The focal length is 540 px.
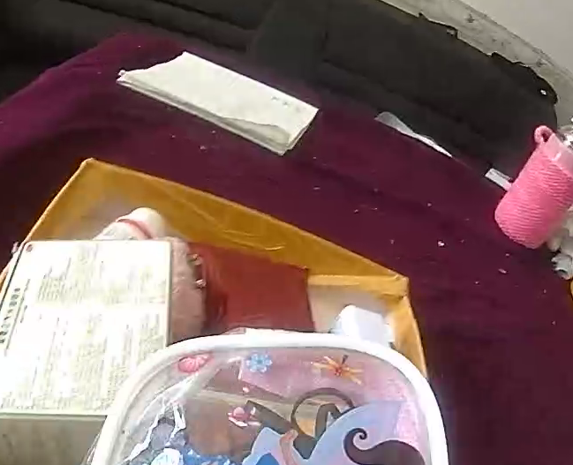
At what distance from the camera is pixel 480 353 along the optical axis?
41.5 cm

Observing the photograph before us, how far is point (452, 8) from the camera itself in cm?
164.2

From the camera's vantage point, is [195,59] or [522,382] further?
[195,59]

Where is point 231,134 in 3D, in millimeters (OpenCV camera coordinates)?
(-52, -98, 533)

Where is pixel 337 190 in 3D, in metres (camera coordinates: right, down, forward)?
(0.050, -0.042, 0.532)

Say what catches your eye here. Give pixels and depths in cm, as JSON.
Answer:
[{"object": "pale carton", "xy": [71, 335], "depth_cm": 18.4}, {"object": "red packet", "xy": [260, 294], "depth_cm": 30.6}, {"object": "pink-sleeved bottle", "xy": [546, 188], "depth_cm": 62.2}]

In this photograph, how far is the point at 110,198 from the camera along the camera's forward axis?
12.74 inches

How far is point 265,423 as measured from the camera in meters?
0.092

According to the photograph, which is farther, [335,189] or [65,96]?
[335,189]

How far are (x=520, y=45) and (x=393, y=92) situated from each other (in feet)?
1.856

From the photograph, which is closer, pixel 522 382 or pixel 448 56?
pixel 522 382

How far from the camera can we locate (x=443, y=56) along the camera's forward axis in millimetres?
1554

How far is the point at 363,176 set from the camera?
58.5 centimetres

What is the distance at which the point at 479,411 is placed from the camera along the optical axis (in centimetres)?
35.6

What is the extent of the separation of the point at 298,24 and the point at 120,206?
127.1 centimetres

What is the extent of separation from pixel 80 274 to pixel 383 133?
597mm

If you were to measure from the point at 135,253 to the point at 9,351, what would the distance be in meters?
0.071

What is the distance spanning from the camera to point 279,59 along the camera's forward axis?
4.745ft
